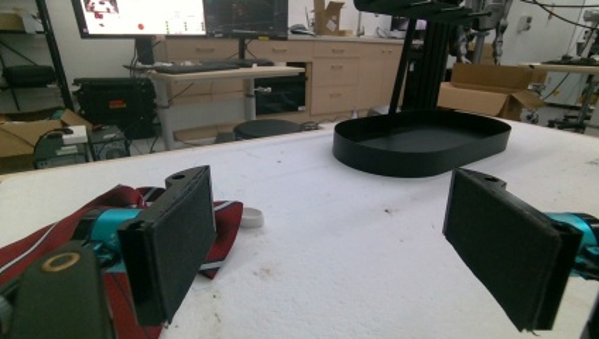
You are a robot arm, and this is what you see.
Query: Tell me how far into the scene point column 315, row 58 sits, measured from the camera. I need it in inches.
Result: 115.4 in from the camera.
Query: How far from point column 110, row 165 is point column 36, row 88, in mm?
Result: Approximately 2620 mm.
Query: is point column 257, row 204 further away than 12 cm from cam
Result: yes
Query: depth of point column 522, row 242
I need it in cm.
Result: Roughly 6.9 cm.
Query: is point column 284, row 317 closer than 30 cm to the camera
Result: yes
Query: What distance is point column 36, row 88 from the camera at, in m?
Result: Maybe 2.239 m.
